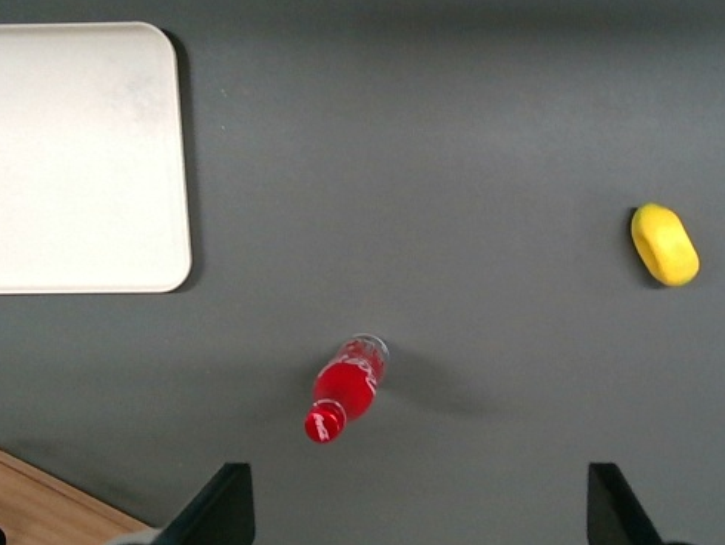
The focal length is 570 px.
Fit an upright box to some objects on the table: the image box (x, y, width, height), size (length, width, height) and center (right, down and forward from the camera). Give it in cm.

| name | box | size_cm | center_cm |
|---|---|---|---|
| red soda bottle | [305, 333, 84, 110] | [4.6, 4.1, 19.1] | [-0.8, 9.1, 52.1] |
| yellow toy lemon | [630, 203, 70, 84] | [8.1, 4.4, 5.4] | [29.1, -2.8, 52.6] |

